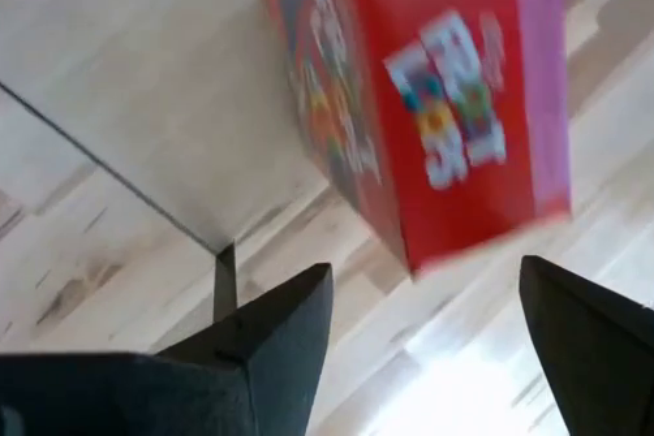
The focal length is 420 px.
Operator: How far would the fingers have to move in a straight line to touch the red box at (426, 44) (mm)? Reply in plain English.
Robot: 58 mm in a straight line.
